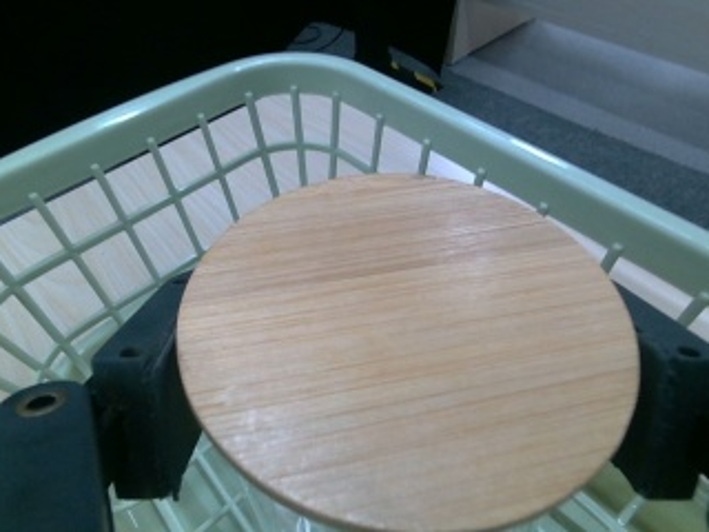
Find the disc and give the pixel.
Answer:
[406,342]

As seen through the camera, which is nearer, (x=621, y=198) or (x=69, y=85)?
(x=621, y=198)

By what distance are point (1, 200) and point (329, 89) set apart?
0.516ft

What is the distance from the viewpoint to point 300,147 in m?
0.278

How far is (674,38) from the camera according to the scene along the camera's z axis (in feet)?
4.227

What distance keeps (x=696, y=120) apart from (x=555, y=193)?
1721 mm

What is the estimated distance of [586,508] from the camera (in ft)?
0.699

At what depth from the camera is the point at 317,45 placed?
1.815 m

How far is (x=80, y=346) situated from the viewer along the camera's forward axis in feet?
1.033

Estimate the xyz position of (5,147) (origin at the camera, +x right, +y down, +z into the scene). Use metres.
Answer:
(-0.784, -0.266, 1.054)

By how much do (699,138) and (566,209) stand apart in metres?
1.638

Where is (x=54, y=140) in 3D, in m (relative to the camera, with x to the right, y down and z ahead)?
(-0.130, -0.054, 0.205)

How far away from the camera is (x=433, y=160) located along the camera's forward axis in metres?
0.425

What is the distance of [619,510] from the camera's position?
0.704 ft

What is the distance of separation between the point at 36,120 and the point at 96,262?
0.933m

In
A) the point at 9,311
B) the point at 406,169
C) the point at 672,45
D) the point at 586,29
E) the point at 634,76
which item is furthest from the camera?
the point at 634,76

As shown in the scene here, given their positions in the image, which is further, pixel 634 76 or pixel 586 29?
pixel 634 76

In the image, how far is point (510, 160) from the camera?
0.624 ft
